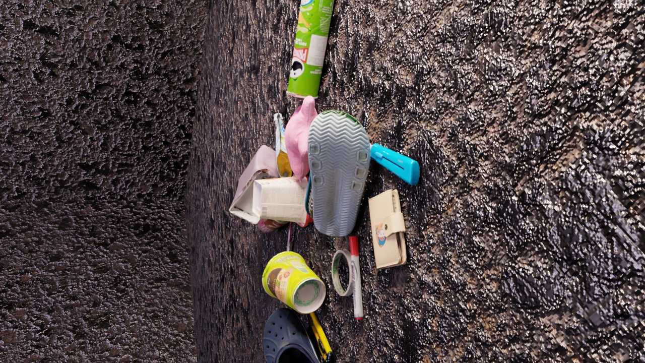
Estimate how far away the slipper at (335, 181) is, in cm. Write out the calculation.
Edges: (338, 111), (338, 236)
Actual span across the line of sight: about 21.9 cm
Span in pixels = 236 - 111 = 125 px
Focal length: about 460 px
Distance from the camera = focal length * actual span / span in pixels = 460 * 21.9 / 125 = 80.6 cm
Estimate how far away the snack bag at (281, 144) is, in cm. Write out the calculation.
Edges: (275, 113), (286, 176)
Actual span across the line of sight: about 16.2 cm
Span in pixels = sqrt((286 - 275)^2 + (176 - 113)^2) = 64 px
Distance from the camera = focal length * actual span / span in pixels = 460 * 16.2 / 64 = 116.4 cm
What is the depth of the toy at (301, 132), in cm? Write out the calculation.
Edges: (309, 95), (297, 179)
Actual span across the line of sight: about 18.5 cm
Span in pixels = sqrt((309 - 297)^2 + (179 - 95)^2) = 85 px
Distance from the camera = focal length * actual span / span in pixels = 460 * 18.5 / 85 = 100.1 cm
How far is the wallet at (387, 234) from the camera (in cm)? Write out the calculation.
Edges: (384, 191), (393, 266)
Actual span across the line of sight: about 11.8 cm
Span in pixels = sqrt((393 - 384)^2 + (266 - 191)^2) = 76 px
Distance from the camera = focal length * actual span / span in pixels = 460 * 11.8 / 76 = 71.4 cm
